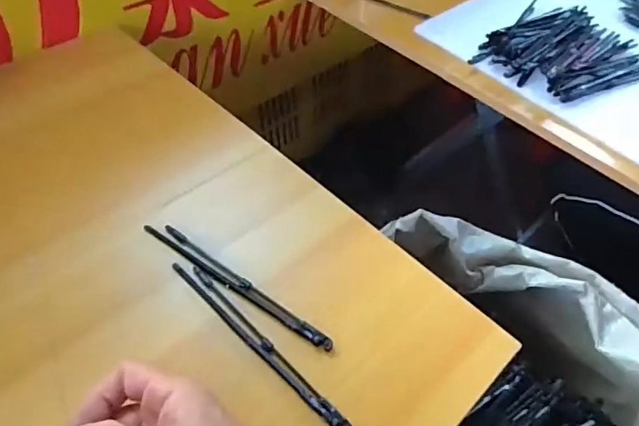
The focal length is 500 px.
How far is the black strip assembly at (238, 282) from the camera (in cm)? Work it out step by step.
Edge pixels: (149, 225), (330, 352)
True span ~ 17.4 cm
Span in pixels = sqrt((330 - 149)**2 + (352 - 225)**2) = 221 px
Distance from the camera = focal length * true span / span in pixels = 500 * 17.4 / 221 = 39.4 cm
